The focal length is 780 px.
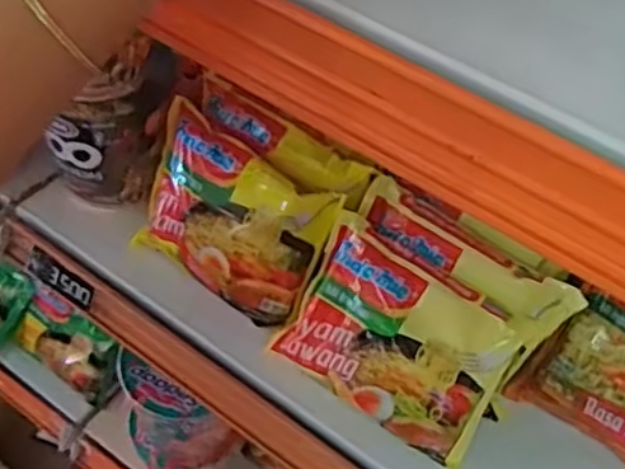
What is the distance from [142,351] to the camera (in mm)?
575

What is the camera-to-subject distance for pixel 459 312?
18.20 inches

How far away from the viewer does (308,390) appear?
1.884ft

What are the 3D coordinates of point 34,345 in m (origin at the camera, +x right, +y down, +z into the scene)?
(-0.320, 0.128, 0.898)

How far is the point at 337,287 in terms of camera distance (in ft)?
1.59

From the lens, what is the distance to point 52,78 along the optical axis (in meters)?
0.27

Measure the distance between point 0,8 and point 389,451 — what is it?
445mm

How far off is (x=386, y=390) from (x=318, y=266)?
3.69 inches

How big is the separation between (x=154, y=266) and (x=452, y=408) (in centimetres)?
23.7

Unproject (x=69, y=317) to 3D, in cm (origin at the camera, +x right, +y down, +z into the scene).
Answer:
(-27.2, 9.3, 87.2)

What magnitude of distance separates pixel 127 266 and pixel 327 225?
0.17 m

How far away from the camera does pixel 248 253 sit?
0.51 m

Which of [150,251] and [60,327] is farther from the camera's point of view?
[60,327]

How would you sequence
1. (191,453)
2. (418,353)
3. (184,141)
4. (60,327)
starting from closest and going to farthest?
1. (418,353)
2. (184,141)
3. (191,453)
4. (60,327)

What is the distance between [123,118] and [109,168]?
5.7cm

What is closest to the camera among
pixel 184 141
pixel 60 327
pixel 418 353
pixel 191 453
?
pixel 418 353

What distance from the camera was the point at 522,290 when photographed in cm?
46.9

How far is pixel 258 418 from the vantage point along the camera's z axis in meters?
0.58

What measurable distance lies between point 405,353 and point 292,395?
0.14 metres

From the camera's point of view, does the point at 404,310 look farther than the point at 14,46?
Yes

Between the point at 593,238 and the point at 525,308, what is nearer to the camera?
the point at 593,238

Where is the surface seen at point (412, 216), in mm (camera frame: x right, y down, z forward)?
(64, -11, 497)

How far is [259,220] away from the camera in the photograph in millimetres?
495
